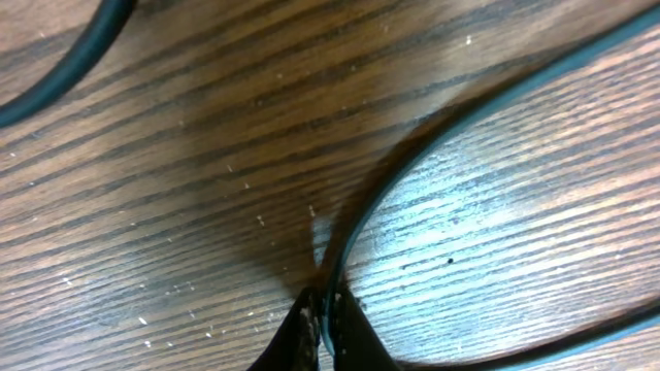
[request] Could you check if the spot at x=248, y=289 is closer to the camera than 0.13 m?
[reply] yes
[request] In this image, which is closer: the spot at x=508, y=150 or the spot at x=537, y=314?
[reply] the spot at x=508, y=150
[request] Which object has the greater depth, the spot at x=495, y=246 or the spot at x=586, y=69?
[reply] the spot at x=495, y=246
[request] Would you say the spot at x=524, y=120 lies more than 0.16 m from where the camera is?
[reply] no
[request] How far back from the lens is the spot at x=548, y=198 in metres?
[reply] 0.079 m
[request] how far is the spot at x=586, y=69 from the spot at x=508, y=150 in real life
(Unit: metres)
[reply] 0.020 m
